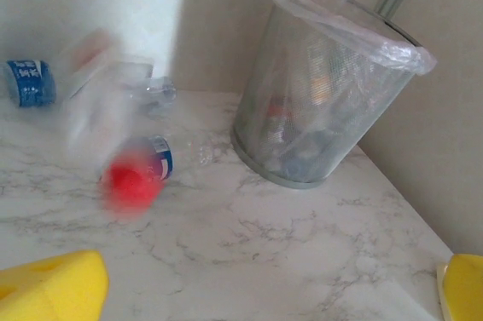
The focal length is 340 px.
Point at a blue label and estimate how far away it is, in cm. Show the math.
Position in the image: (35, 90)
Opposite edges: (29, 61), (34, 106)
Span in the image = √((34 - 29)² + (106 - 61)²) = 45 px
Actual span ≈ 6.1 cm
Distance from the camera = focal length · actual span / span in the image = 340 · 6.1 / 45 = 46.1 cm
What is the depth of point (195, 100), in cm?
67.7
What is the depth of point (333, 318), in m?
0.441
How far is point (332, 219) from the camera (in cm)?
58.5
